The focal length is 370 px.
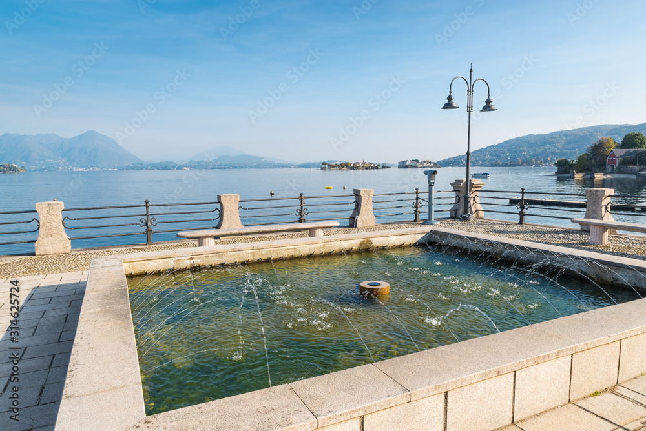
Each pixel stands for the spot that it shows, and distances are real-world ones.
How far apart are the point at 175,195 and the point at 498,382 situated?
63.3 meters

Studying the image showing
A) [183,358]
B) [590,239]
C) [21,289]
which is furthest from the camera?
[590,239]

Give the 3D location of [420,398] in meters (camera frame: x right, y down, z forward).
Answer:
(0.64, 1.20, 2.41)

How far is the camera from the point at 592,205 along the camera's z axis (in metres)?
11.1

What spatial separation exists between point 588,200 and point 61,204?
1497 cm

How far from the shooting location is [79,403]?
2.47 meters

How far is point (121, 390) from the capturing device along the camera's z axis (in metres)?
2.64

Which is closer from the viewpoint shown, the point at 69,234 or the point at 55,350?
the point at 55,350

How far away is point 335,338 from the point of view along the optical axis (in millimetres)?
4602

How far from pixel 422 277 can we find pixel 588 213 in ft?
25.2

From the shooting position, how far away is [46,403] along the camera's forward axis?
3.26 m

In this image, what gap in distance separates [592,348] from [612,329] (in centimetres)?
38

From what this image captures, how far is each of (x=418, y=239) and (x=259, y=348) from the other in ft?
21.1

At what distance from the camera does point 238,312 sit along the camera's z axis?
18.0ft

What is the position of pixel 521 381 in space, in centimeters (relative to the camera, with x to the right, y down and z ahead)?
(149, 125, 277)

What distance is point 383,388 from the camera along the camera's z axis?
7.98ft

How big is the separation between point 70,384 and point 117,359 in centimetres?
42

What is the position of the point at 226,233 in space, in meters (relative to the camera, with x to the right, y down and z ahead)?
(-2.28, 0.42, 8.70)

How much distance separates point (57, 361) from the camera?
13.1 feet

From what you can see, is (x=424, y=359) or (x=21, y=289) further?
(x=21, y=289)

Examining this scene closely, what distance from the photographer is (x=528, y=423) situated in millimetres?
2744

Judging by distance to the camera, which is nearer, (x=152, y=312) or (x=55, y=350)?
(x=55, y=350)

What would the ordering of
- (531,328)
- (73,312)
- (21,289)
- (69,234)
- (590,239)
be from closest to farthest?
(531,328) < (73,312) < (21,289) < (590,239) < (69,234)
